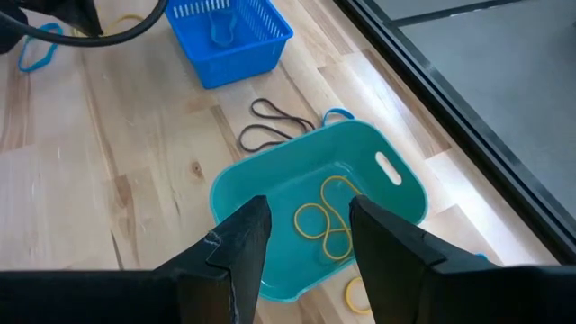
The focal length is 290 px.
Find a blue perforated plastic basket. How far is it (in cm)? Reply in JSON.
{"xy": [235, 32], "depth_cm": 38.1}
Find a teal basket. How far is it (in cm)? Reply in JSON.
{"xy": [283, 174], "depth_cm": 26.5}
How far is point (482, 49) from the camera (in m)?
1.784
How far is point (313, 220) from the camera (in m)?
0.265
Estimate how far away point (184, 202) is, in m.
0.264
